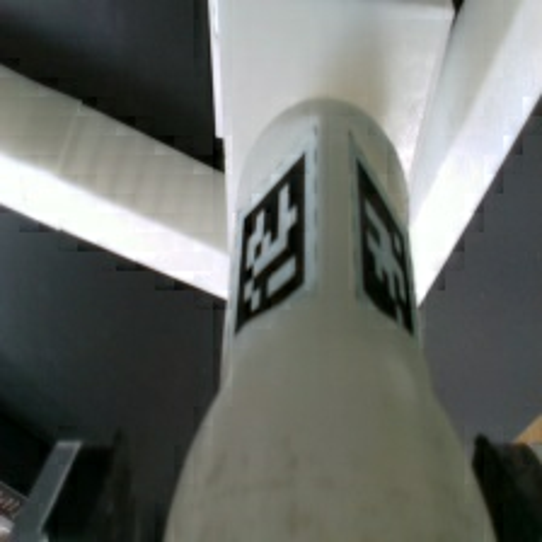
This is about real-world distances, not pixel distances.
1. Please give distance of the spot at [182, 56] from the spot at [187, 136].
0.025 m
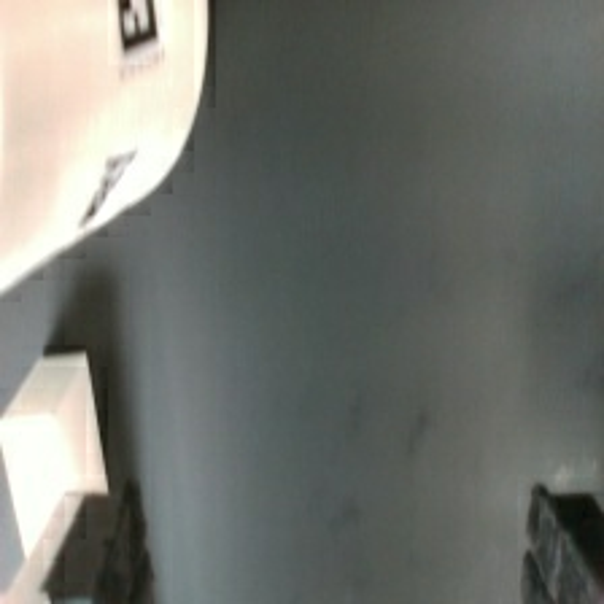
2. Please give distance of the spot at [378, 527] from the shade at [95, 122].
0.163 m
